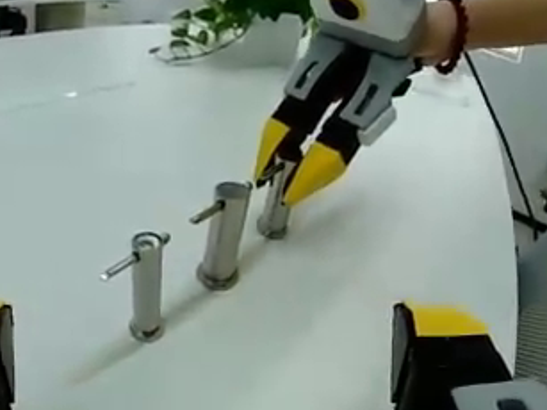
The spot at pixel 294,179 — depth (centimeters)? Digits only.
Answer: 24.7
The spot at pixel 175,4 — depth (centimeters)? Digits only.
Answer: 304.8
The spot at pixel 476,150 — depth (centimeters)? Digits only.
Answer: 58.5
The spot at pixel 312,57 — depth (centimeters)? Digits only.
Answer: 26.6
